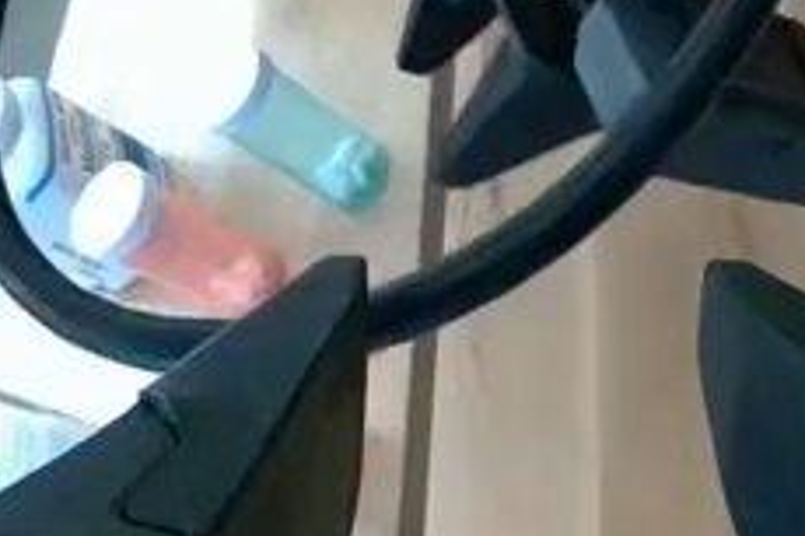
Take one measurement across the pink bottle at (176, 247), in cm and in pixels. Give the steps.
Actual span ~ 2.6 cm
Edges: (154, 286), (202, 204)
Span in the image = sqrt((202 - 154)**2 + (286 - 204)**2) = 95 px
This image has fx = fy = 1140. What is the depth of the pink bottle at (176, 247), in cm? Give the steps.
Distance = focal length * actual span / span in the image = 1140 * 2.6 / 95 = 31.2 cm
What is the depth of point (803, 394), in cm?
8.2
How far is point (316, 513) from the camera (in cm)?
8.0
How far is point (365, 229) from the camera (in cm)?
33.2
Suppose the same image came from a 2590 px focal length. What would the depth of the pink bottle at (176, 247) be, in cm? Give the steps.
Distance = focal length * actual span / span in the image = 2590 * 2.6 / 95 = 70.9 cm
